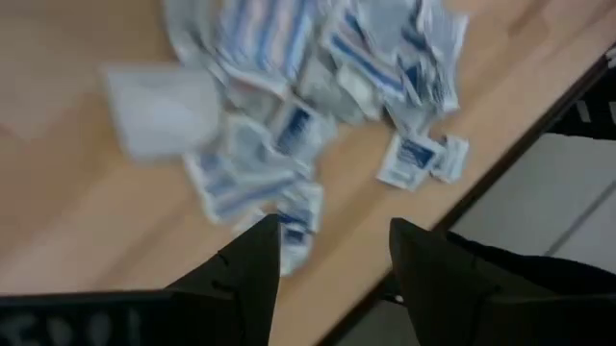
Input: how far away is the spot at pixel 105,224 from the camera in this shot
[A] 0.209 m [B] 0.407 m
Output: A
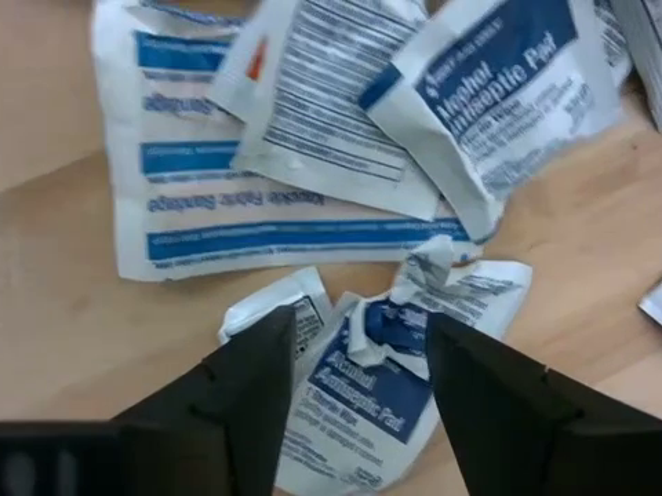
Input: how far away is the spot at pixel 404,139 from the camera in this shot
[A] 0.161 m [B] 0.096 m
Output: B
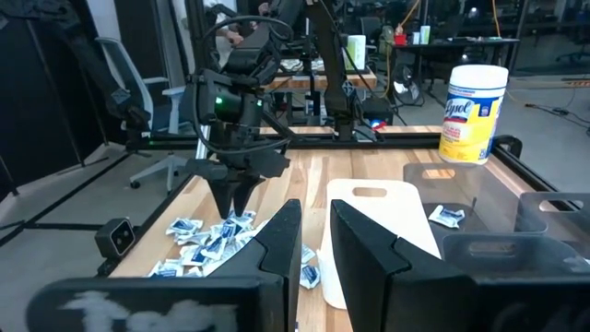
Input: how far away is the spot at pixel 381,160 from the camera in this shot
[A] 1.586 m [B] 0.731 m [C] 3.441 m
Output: B
